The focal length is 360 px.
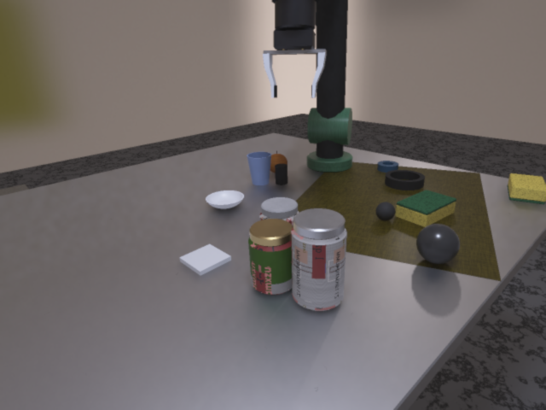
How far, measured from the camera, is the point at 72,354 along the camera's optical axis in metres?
0.45

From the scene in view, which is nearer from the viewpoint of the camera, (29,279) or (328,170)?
(29,279)

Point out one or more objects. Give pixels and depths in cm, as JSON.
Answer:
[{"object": "bowl", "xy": [224, 199], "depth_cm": 89.5}, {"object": "jar", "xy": [270, 255], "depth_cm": 51.1}, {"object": "sponge", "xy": [425, 207], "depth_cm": 73.3}]

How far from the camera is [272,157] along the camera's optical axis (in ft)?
3.47

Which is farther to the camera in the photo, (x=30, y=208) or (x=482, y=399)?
(x=482, y=399)

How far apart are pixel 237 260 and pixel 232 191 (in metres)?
0.30

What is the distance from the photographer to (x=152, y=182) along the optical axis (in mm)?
1052

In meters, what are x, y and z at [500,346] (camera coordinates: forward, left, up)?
(1.456, -0.927, -0.576)

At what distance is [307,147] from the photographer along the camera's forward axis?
136.0 cm

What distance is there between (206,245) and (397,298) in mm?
348

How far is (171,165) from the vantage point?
1.21m

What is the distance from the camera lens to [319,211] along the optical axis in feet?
1.66

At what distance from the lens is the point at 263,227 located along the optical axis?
53.4 cm

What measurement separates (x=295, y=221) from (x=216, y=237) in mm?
285

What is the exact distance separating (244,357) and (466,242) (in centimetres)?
47.4

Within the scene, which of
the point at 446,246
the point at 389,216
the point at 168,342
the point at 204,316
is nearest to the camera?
the point at 168,342

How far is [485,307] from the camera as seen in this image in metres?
0.52

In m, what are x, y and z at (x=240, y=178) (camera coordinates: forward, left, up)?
(1.050, 0.097, 0.077)
